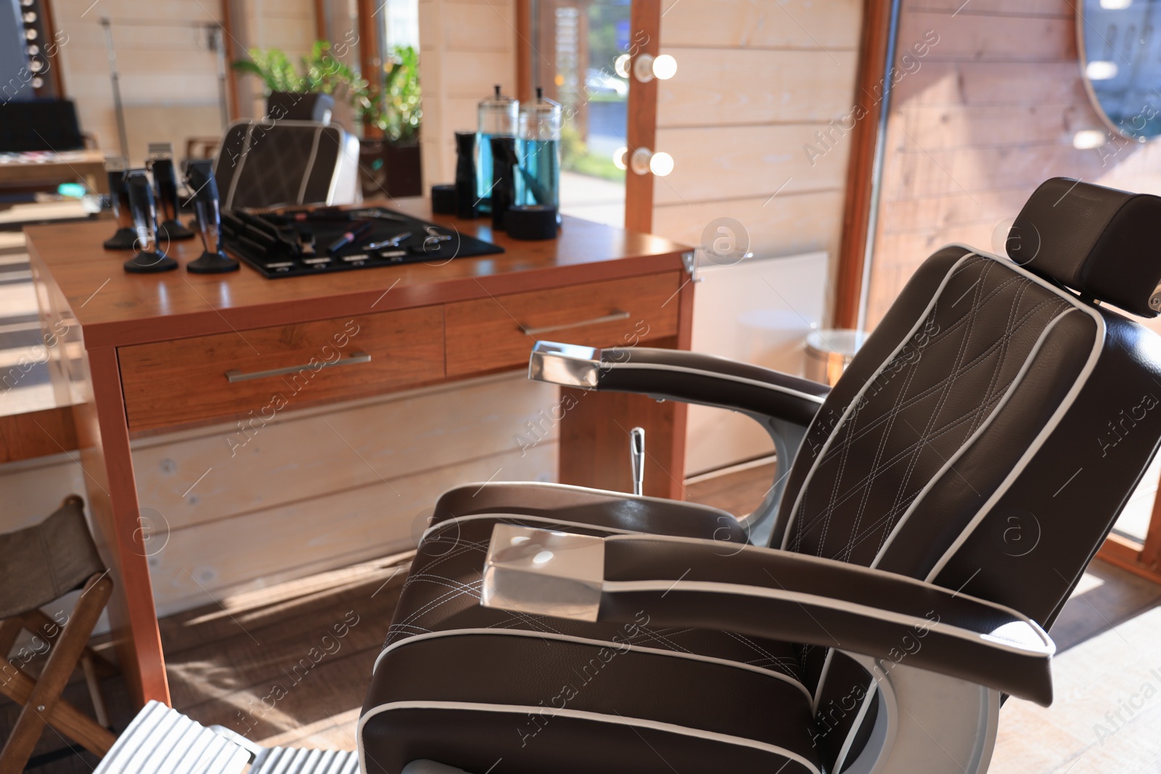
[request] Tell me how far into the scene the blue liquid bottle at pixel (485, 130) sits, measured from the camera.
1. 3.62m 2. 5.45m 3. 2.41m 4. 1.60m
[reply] 3
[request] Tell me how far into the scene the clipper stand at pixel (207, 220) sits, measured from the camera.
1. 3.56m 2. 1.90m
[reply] 2
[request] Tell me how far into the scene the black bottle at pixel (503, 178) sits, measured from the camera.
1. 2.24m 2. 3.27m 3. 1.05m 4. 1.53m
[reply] 1
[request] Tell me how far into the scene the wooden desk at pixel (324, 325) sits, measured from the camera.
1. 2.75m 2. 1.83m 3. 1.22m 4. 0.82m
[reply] 2
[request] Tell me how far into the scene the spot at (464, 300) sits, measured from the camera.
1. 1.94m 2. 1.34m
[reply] 1
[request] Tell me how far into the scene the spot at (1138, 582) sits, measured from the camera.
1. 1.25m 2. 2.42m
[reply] 2
